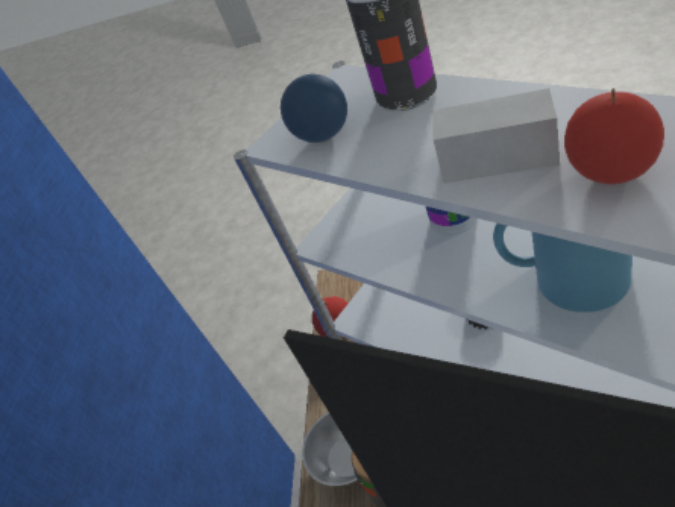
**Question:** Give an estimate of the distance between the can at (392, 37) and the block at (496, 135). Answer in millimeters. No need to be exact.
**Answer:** About 154 mm

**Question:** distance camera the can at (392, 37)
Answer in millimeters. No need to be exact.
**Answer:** About 546 mm

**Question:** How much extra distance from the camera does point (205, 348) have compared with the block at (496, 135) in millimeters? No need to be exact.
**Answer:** About 880 mm

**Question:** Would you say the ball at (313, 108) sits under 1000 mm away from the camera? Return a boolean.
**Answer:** True

